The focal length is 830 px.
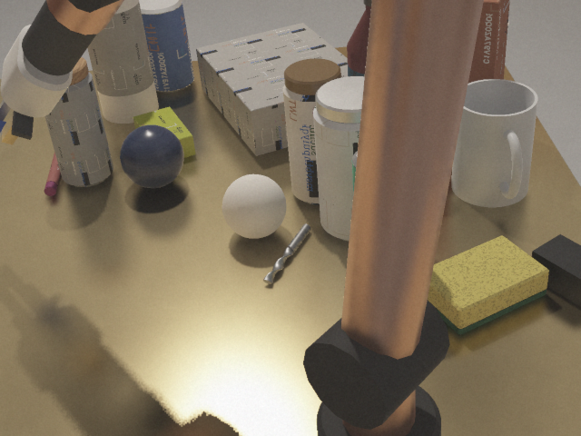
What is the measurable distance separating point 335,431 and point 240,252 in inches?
11.16

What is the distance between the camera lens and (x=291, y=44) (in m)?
1.113

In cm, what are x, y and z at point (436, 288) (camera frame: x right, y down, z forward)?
(13.0, 6.3, 73.8)

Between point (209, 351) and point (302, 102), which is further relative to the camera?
point (302, 102)

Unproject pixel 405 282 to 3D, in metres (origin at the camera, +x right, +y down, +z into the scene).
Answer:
(0.069, 0.038, 0.497)

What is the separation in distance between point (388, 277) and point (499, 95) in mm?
462

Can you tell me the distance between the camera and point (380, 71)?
41.4 centimetres

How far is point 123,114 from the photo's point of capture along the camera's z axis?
1.093 metres

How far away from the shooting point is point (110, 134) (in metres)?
1.078

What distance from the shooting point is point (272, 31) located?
115.6cm

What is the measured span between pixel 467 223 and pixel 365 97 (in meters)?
0.453

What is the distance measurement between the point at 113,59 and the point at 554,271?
0.602 metres

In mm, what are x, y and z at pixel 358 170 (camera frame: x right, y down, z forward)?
(38, -27, 468)

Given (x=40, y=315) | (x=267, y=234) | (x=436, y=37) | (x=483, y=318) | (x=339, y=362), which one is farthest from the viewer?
(x=267, y=234)

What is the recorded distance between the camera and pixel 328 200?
0.830 meters

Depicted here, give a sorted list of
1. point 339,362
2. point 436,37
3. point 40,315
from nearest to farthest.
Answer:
1. point 436,37
2. point 339,362
3. point 40,315

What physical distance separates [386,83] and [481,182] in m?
0.477

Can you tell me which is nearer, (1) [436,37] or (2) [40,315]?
(1) [436,37]

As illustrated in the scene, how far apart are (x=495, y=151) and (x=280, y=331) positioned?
292mm

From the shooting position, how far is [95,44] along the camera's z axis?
1040 mm

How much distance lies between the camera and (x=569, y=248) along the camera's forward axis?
76.8cm

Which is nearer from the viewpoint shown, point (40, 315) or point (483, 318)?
point (483, 318)

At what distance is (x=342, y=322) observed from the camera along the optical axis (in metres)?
0.552
